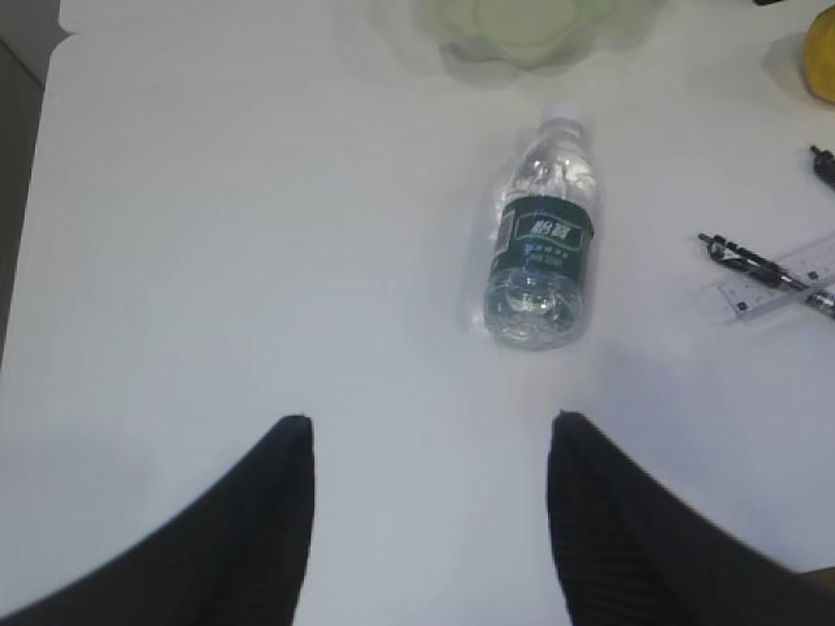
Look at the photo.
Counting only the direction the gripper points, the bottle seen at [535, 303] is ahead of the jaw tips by 25.4 cm.
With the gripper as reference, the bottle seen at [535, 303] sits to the right.
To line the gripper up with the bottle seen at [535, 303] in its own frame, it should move 6.6 cm to the right and 7.1 cm down.
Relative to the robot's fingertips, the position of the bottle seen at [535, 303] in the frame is higher.
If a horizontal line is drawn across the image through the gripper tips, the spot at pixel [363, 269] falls above it.
